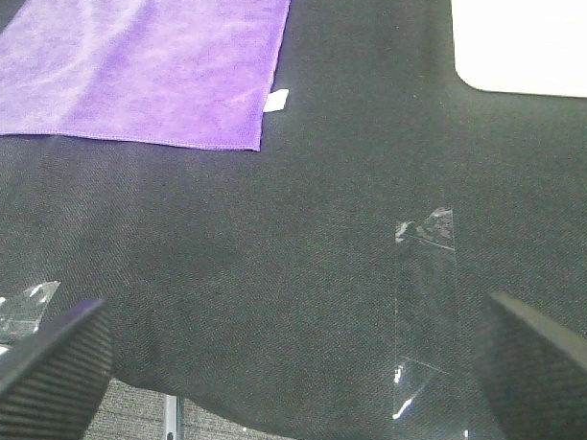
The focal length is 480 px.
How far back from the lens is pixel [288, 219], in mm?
roughly 382 mm
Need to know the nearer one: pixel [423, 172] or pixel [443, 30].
pixel [423, 172]
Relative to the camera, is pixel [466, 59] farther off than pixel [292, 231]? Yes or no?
yes
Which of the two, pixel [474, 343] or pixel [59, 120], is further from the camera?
pixel [59, 120]
